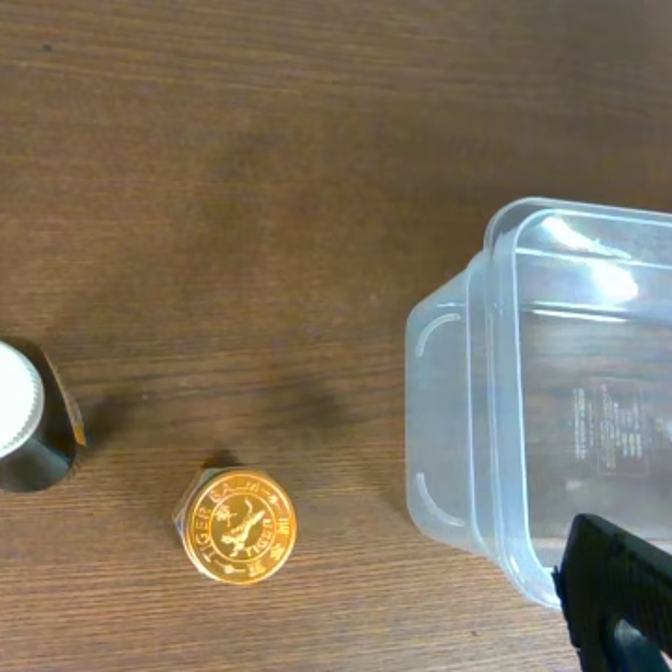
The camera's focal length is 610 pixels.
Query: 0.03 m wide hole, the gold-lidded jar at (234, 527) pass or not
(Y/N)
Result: N
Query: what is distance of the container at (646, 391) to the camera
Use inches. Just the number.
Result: 12
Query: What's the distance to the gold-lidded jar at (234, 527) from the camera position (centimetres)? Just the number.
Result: 21
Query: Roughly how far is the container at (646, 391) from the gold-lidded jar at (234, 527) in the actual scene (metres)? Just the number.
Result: 0.24
